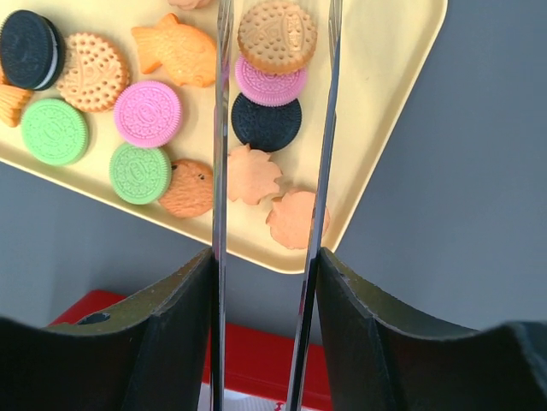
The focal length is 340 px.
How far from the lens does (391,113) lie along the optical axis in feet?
0.720

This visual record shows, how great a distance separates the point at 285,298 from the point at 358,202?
91 mm

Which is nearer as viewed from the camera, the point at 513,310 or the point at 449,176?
the point at 449,176

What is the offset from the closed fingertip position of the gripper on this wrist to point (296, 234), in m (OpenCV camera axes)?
(0.019, -0.003, 0.079)

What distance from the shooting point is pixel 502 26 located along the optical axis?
0.214m

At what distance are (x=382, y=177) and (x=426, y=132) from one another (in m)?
0.043

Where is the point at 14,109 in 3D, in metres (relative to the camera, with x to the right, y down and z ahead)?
(-0.173, -0.066, 0.221)

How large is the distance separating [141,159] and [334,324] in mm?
175

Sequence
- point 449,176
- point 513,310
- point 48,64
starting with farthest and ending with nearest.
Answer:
1. point 513,310
2. point 449,176
3. point 48,64

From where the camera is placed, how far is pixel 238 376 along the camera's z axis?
7.83 inches

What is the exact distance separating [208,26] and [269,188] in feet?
0.365

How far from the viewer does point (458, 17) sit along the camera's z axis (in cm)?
21.3

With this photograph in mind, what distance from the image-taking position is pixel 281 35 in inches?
7.77

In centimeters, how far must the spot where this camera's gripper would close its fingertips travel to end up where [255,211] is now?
9.4

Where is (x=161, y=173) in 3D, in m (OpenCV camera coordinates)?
(-0.074, -0.023, 0.221)

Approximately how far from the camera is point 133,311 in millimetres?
78

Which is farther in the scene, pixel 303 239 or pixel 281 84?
pixel 303 239

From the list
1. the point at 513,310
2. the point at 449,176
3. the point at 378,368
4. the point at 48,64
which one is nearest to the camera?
the point at 378,368

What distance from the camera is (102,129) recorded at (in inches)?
9.04

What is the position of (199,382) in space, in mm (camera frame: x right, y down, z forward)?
(-24, 56, 108)

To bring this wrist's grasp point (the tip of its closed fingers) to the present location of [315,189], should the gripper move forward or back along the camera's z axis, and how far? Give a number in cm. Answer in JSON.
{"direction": "forward", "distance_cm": 8.8}

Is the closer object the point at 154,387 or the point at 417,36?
the point at 154,387

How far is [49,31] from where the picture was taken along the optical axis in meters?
0.201

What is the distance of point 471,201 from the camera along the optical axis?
0.238 metres

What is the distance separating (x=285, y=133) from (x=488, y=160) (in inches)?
5.66

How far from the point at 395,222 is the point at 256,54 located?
0.148m

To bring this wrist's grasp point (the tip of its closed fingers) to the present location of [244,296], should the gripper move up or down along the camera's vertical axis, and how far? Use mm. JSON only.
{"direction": "down", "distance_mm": 47}
